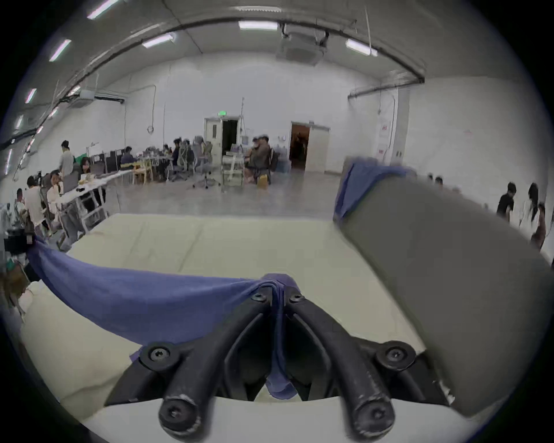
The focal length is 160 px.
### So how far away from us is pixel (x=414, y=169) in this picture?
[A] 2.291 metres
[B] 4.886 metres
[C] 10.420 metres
B

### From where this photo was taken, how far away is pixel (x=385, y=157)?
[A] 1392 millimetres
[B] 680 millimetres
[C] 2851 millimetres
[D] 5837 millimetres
D

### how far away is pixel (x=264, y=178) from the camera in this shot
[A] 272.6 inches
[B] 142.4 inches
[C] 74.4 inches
B

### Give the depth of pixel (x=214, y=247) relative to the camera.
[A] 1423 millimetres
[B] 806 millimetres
B

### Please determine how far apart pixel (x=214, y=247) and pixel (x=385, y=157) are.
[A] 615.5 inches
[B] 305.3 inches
B

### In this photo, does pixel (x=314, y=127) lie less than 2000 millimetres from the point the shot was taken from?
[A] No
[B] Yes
A

